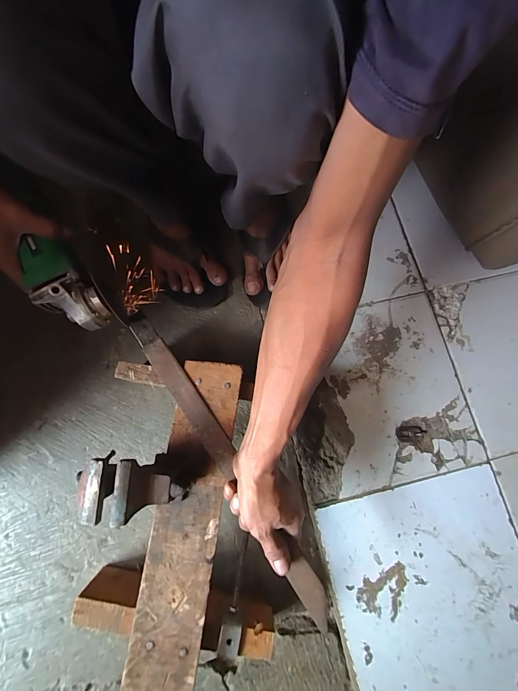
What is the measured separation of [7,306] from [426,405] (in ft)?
2.779

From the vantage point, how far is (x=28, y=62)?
0.552 feet

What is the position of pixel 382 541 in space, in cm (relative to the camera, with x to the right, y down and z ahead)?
(18.6, 29.5, 46.9)

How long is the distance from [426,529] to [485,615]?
136mm

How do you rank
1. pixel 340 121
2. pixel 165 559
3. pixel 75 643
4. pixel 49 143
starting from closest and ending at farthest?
1. pixel 340 121
2. pixel 49 143
3. pixel 165 559
4. pixel 75 643

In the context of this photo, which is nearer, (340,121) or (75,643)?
(340,121)

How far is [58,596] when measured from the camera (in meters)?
0.446

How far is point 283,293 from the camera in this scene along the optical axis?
0.299 m

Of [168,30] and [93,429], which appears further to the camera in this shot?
[93,429]

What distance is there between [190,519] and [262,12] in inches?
17.36

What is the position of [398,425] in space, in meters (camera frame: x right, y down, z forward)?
(0.228, 0.132, 0.508)

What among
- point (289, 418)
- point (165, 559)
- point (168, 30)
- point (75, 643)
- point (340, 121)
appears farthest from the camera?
point (75, 643)

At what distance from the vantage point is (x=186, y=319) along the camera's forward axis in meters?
0.548

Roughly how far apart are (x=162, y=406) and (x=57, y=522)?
222 mm

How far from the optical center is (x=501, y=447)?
0.501 meters

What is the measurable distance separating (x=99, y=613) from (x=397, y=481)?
0.441 meters

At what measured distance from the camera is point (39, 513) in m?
0.468

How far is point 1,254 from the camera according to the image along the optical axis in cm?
36.8

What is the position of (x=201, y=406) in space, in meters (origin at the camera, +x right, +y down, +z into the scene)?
(-0.076, 0.080, 0.406)

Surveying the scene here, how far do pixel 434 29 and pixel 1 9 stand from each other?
20.9 centimetres

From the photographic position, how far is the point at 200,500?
0.383m

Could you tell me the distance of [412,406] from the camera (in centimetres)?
51.3

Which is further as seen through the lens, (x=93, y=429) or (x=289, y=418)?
(x=93, y=429)
